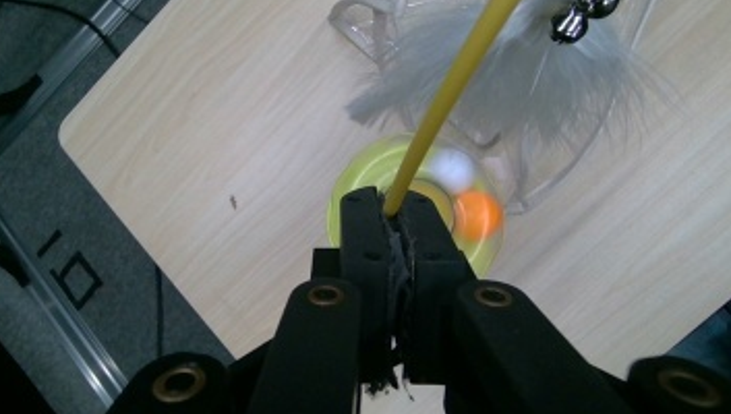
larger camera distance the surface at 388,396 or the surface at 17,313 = surface at 17,313
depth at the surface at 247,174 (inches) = 18.5
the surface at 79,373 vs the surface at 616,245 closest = surface at 616,245
